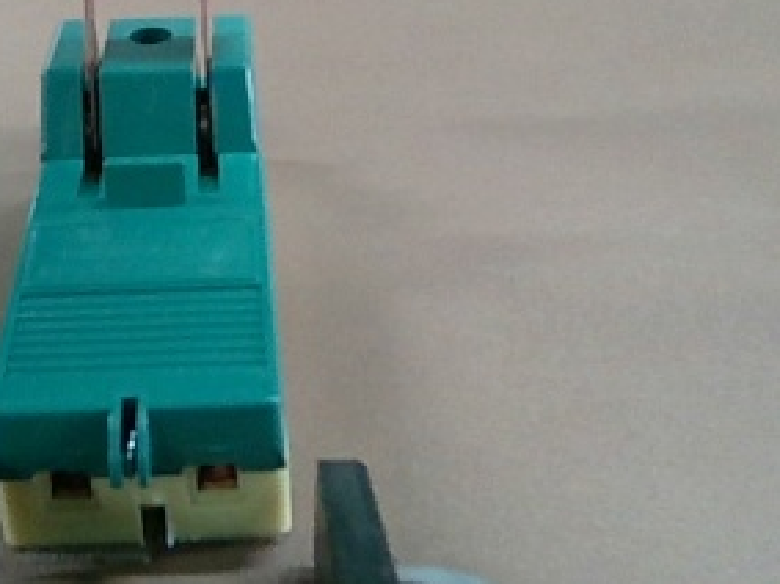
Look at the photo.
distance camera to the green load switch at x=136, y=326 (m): 0.165
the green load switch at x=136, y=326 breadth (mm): 43
